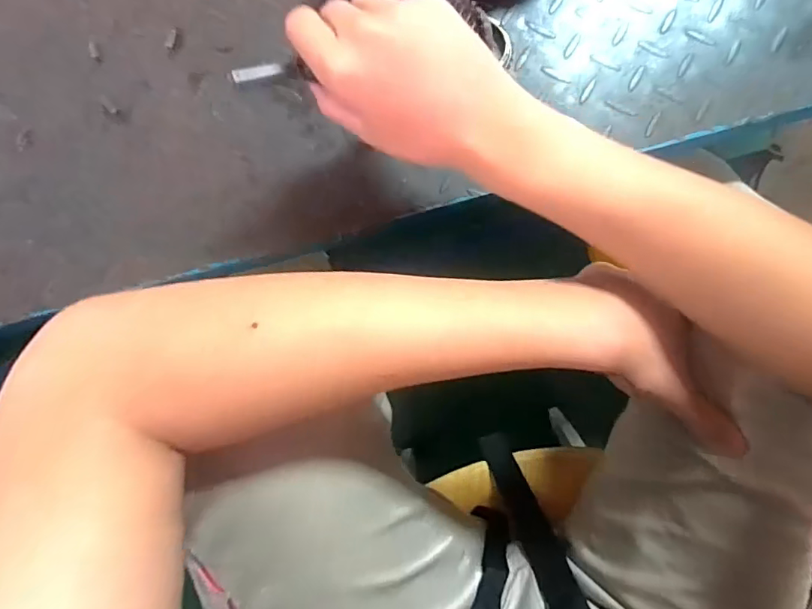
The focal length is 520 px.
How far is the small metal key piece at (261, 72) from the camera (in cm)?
27.8
